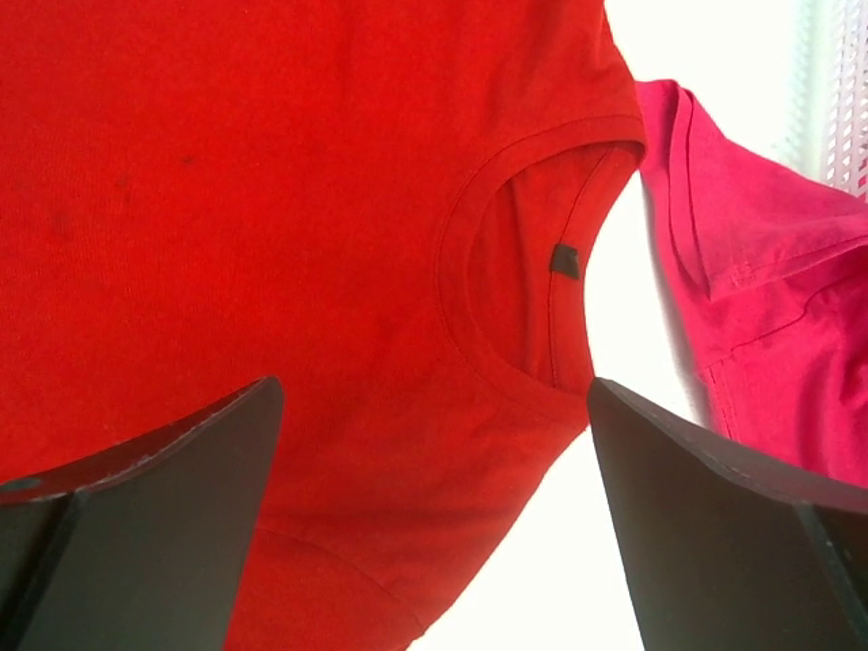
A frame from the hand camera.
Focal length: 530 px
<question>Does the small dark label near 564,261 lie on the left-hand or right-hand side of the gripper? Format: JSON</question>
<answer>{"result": "right"}</answer>
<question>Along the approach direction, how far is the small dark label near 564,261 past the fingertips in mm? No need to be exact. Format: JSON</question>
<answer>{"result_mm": 138}</answer>
